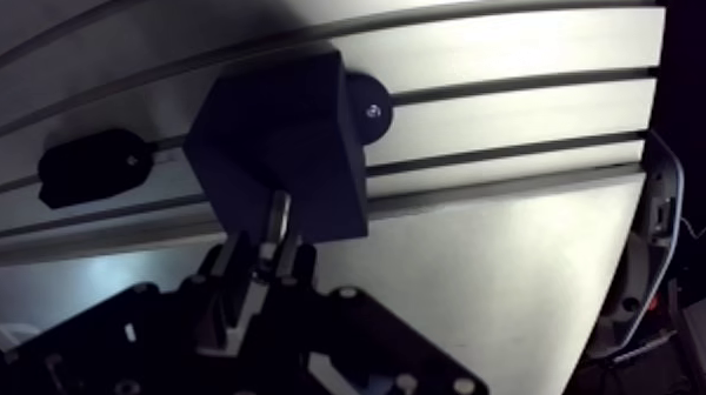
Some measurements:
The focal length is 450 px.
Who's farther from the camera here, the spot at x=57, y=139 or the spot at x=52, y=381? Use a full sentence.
Measured from the camera, the farther of the spot at x=57, y=139 and the spot at x=52, y=381 is the spot at x=57, y=139.
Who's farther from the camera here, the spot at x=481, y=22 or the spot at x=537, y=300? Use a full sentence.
Measured from the camera, the farther of the spot at x=481, y=22 and the spot at x=537, y=300 is the spot at x=537, y=300.
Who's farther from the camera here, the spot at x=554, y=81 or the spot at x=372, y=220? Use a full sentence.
Measured from the camera, the farther of the spot at x=554, y=81 and the spot at x=372, y=220 is the spot at x=372, y=220.
